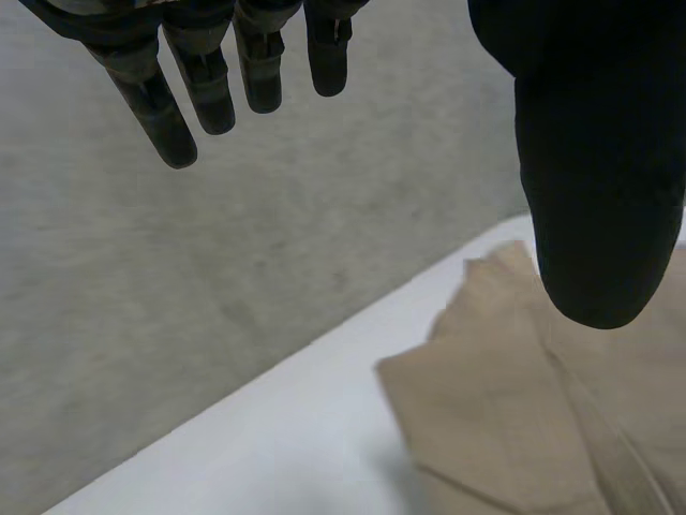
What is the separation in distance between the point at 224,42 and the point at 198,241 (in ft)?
0.97

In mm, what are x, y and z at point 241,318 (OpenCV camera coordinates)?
(-155, 87, 639)

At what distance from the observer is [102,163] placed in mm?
543

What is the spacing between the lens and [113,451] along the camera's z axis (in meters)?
0.56

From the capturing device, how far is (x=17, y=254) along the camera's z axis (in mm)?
501

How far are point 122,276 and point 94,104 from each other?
0.22 m

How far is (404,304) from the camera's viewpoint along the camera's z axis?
71.1cm

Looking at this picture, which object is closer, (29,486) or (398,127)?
(29,486)

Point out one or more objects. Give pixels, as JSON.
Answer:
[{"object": "shorts", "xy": [525, 408]}]

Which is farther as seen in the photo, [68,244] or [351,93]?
[351,93]

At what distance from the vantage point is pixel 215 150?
614 millimetres

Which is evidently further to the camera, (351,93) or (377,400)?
(351,93)

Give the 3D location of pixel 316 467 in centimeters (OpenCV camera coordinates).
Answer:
(-2.8, 20.8, 42.3)

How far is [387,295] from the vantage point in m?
0.77

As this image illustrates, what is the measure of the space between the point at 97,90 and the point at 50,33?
0.08 metres

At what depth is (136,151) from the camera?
0.56 meters

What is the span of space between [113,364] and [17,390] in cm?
10.3

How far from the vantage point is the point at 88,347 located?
540 millimetres
